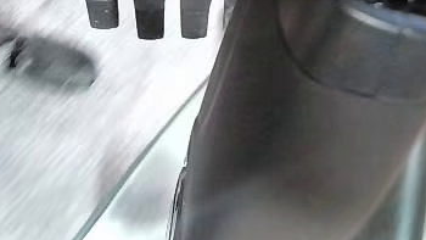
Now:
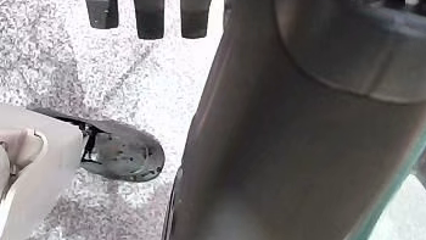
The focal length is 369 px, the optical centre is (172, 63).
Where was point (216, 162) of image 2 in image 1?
on the gripper
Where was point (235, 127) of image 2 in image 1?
on the gripper
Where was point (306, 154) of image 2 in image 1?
on the gripper
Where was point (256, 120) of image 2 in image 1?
on the gripper
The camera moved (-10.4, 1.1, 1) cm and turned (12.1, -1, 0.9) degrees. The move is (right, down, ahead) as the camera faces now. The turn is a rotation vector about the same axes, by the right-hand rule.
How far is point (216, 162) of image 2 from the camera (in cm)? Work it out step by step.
Match in image 1: it moves with the camera, so can't triangulate
Estimated depth ≈ 6.9 cm
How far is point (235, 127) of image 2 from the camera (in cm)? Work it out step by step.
Match in image 1: it moves with the camera, so can't triangulate
Estimated depth ≈ 6.3 cm
